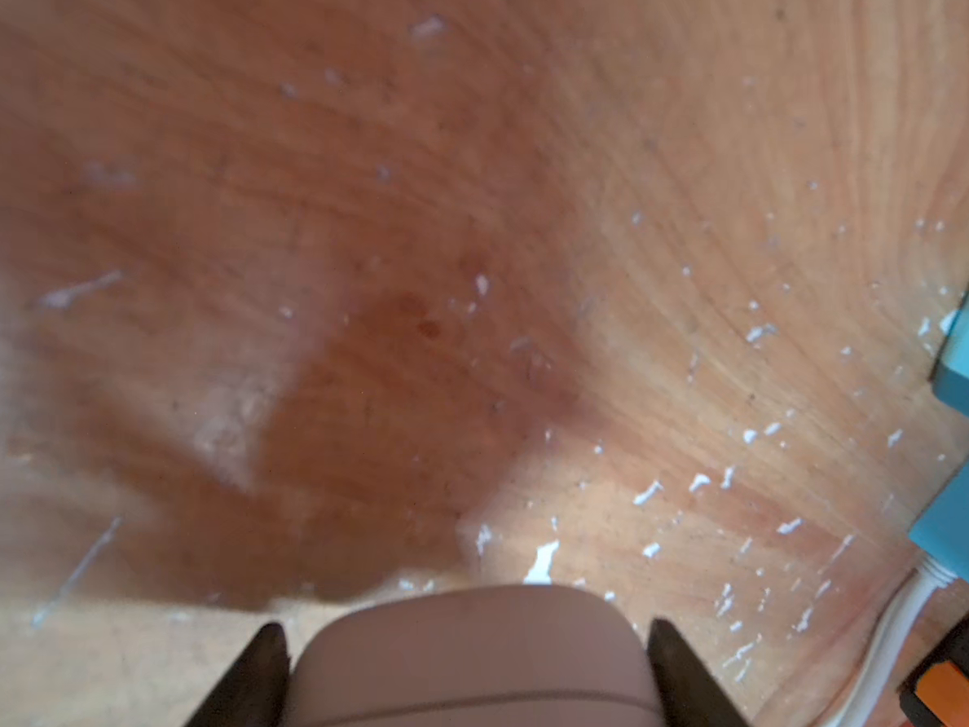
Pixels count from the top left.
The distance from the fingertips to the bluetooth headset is 2.7 centimeters.
